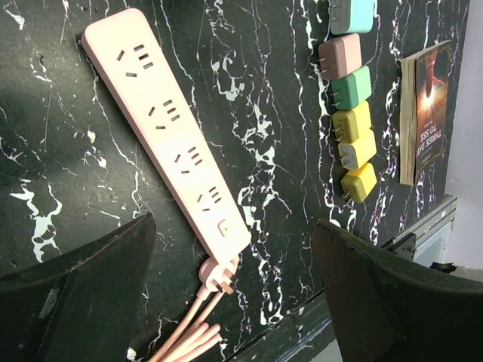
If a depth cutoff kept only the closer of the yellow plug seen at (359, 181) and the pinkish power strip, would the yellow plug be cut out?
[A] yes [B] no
[A] yes
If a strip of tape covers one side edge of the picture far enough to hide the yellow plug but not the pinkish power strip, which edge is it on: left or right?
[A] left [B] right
[B] right
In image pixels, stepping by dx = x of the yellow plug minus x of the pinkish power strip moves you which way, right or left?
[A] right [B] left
[A] right
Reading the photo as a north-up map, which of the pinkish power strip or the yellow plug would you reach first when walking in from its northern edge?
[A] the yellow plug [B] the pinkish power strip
[B] the pinkish power strip
